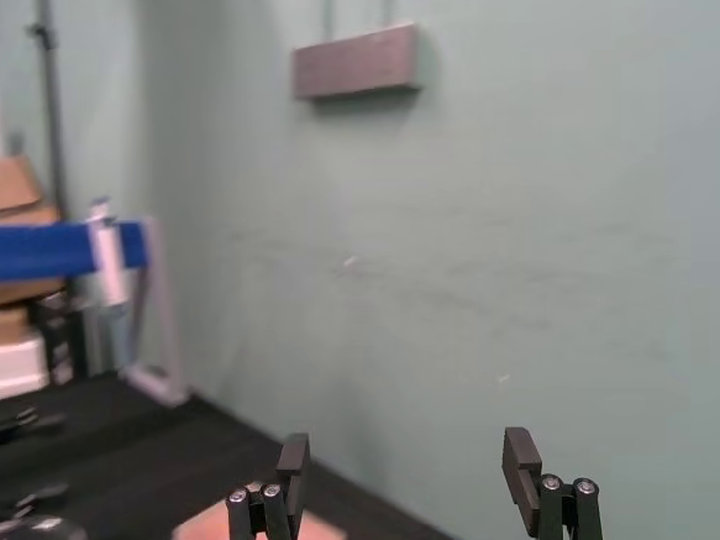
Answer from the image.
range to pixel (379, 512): 51 centimetres.
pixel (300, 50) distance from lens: 87 centimetres.
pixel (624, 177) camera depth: 58 centimetres.
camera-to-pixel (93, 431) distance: 66 centimetres.
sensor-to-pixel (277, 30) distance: 96 centimetres.
